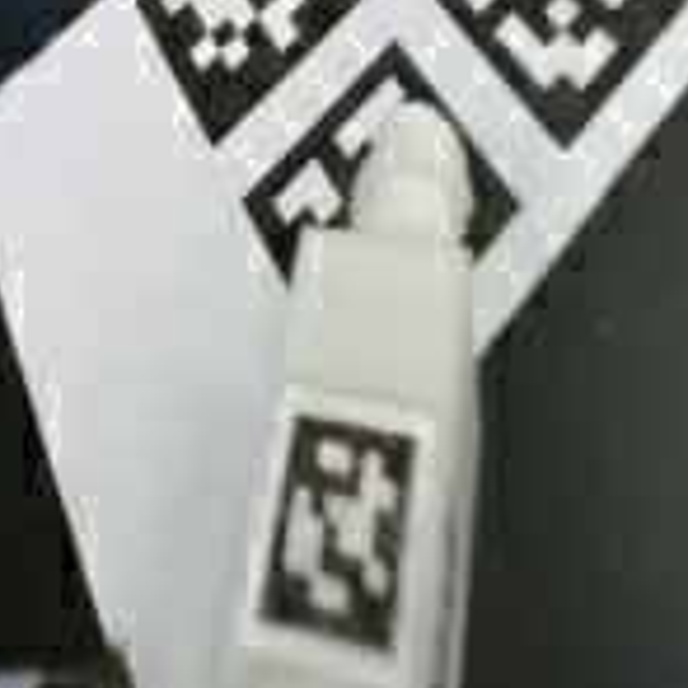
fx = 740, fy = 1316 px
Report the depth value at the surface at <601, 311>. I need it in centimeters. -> 14.9 cm.
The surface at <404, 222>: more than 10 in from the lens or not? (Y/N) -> N
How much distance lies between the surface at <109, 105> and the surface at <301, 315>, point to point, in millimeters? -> Best guess: 101 mm.
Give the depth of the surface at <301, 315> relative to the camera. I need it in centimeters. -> 12.5 cm, roughly.
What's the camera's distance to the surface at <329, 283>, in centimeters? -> Close to 12.7 cm.
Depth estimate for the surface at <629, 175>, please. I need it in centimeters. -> 16.0 cm, roughly.
